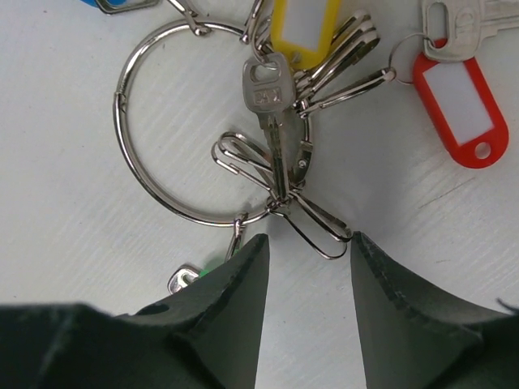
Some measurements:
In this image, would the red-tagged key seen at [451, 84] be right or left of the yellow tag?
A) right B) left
A
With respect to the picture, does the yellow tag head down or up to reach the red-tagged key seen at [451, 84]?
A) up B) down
B
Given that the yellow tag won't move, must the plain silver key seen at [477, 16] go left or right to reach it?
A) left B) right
A
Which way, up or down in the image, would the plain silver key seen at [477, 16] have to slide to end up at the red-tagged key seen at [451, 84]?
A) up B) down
B
